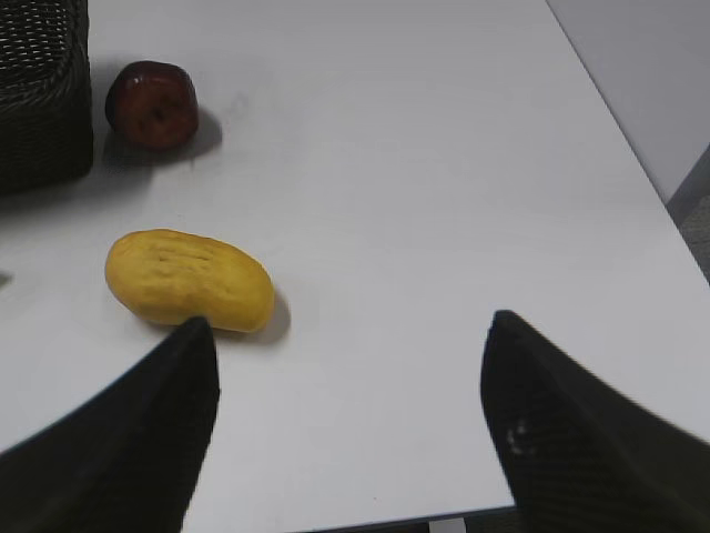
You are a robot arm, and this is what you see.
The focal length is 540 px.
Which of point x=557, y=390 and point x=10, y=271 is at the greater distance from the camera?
point x=10, y=271
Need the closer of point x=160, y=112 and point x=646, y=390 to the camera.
point x=646, y=390
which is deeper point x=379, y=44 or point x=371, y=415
point x=379, y=44
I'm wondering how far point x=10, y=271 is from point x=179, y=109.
6.7 in
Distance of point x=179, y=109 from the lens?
17.0 in
